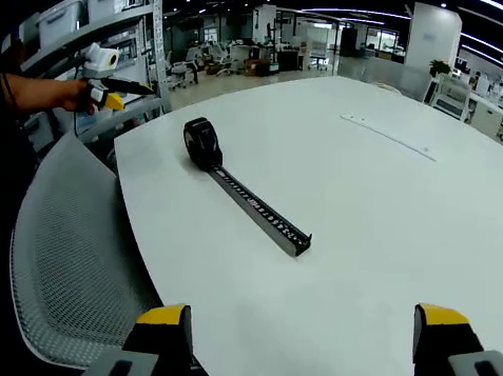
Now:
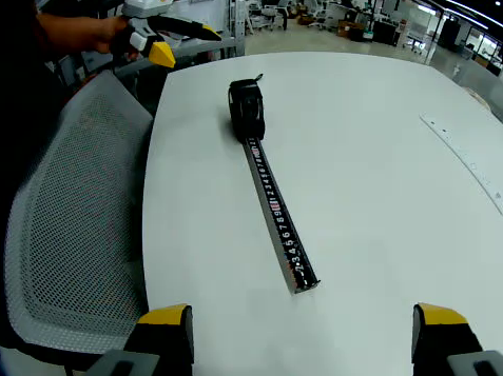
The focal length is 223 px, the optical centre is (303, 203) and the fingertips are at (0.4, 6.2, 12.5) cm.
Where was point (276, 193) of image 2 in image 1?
[250, 194]
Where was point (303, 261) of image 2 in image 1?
[291, 230]
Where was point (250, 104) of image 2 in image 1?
[208, 134]
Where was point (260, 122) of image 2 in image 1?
[218, 151]
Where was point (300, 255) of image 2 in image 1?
[287, 227]
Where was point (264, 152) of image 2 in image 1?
[228, 171]
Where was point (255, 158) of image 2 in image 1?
[223, 177]
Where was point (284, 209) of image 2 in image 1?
[261, 202]
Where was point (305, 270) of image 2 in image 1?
[295, 235]
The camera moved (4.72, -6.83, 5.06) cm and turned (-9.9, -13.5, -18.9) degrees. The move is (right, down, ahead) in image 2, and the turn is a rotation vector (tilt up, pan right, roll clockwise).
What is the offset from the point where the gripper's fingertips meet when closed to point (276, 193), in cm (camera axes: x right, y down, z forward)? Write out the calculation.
Match in image 1: (250, 194)
Lens distortion: small
With the camera's turn undone = (250, 194) rotated by (9.9, 13.5, 18.9) degrees = (314, 148)
Disparity in y = 148 - 193 = -45 px
Pixels from centre = 148 - 203 = -55 px
Depth = (focal length × move down - pixels from centre × move ahead) / disparity = (223 × (-6.83) - (-55) × 5.06) / (-45) = (-1523.09 - (-278.3)) / (-45) = -1244.79 / (-45) = 27.7 cm
Right of the camera = (x - centre x) × depth / focal length = (276 - 303) × 27.7 / 223 = -3.4 cm
Down from the camera = (y - centre y) × depth / focal length = (193 - 203) × 27.7 / 223 = -1.2 cm
Offset = (right, down, depth) - fingertips = (-3.4, -1.2, 27.7) - (0.4, 6.2, 12.5) = (-3.8, -7.4, 15.2) cm
Would closing now pinch that exact spot? no
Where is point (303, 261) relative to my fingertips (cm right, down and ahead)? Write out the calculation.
Match in image 1: (291, 230)
Lens distortion: small
With the camera's turn undone = (291, 230) rotated by (9.9, 13.5, 18.9) degrees = (341, 195)
Disparity in y = 195 - 261 = -66 px
Pixels from centre = 195 - 203 = -8 px
Depth = (focal length × move down - pixels from centre × move ahead) / disparity = (223 × (-6.83) - (-8) × 5.06) / (-66) = (-1523.09 - (-40.48)) / (-66) = -1482.61 / (-66) = 22.5 cm
Right of the camera ≈ -0.1 cm
Down from the camera ≈ 6.0 cm
Offset = (right, down, depth) - fingertips = (-0.1, 6.0, 22.5) - (0.4, 6.2, 12.5) = (-0.5, -0.2, 10.0) cm
Would closing now pinch that exact spot? no
